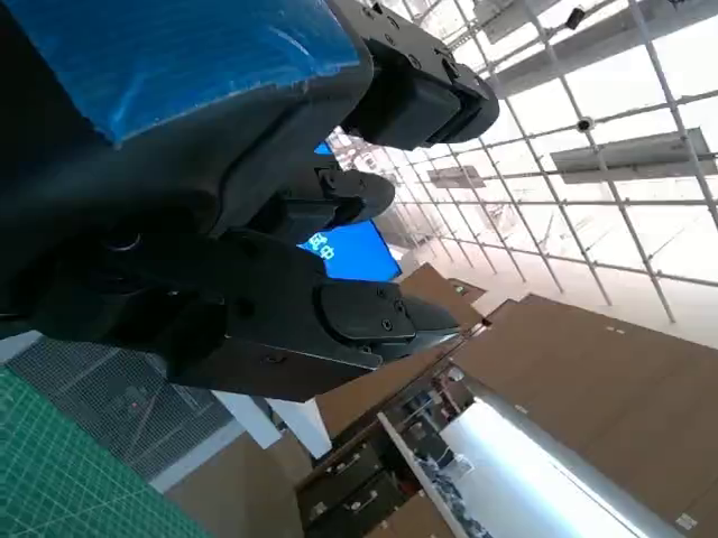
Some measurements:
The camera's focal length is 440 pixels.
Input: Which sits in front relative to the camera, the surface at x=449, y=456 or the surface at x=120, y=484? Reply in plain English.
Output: Of the surface at x=449, y=456 and the surface at x=120, y=484, the lower depth value goes to the surface at x=120, y=484.
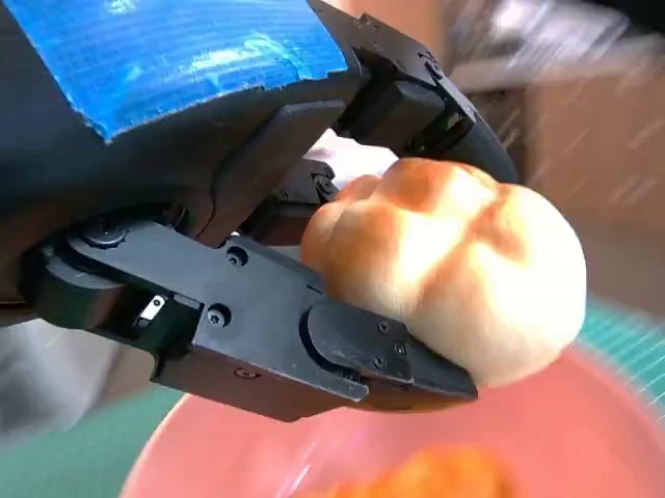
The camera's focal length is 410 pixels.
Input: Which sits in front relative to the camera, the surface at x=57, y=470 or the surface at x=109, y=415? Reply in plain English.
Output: Of the surface at x=57, y=470 and the surface at x=109, y=415, the lower depth value goes to the surface at x=57, y=470.
